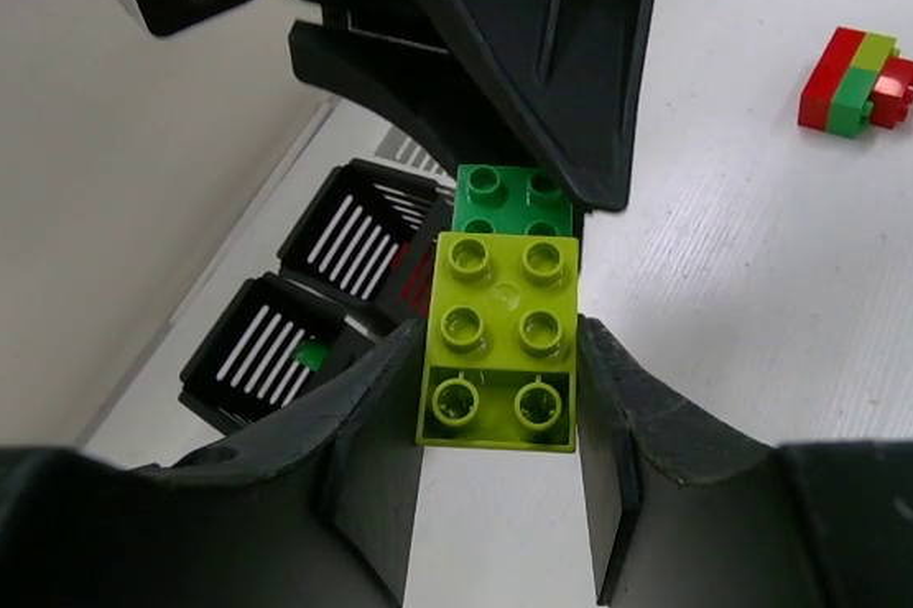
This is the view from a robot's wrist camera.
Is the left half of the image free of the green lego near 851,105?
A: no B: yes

B

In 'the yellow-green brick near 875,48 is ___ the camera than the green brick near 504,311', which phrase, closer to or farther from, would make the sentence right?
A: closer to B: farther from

B

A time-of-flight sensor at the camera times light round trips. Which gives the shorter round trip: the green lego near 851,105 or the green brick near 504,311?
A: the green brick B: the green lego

A

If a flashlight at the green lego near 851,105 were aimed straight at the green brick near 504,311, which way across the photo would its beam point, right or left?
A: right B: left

B

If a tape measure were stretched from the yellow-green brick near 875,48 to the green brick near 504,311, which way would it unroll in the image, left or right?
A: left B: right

A

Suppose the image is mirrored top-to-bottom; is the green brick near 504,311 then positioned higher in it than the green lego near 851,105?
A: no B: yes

B

